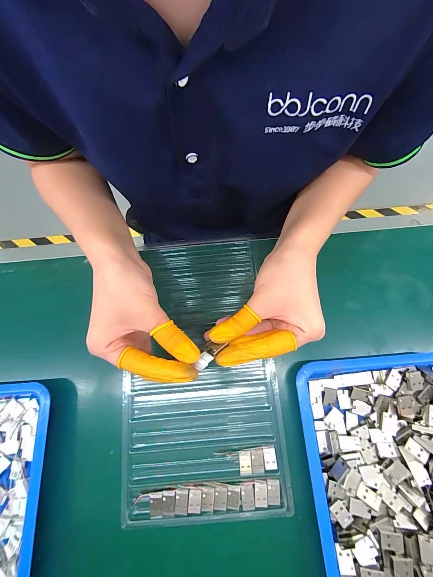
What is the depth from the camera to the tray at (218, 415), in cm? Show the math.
Edges: (184, 244), (209, 522)
Physical size across the line of sight ≈ 32.1 cm
Apparent size = √((209 - 184)² + (522 - 244)²) = 279 px
Focal length ≈ 250 px
Depth = focal length · physical size / apparent size = 250 · 32.1 / 279 = 28.8 cm
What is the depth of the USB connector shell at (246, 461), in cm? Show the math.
Edges: (244, 450), (246, 475)
Physical size across the line of sight ≈ 2.5 cm
Apparent size = √((246 - 244)² + (475 - 450)²) = 25 px
Depth = focal length · physical size / apparent size = 250 · 2.5 / 25 = 25.0 cm
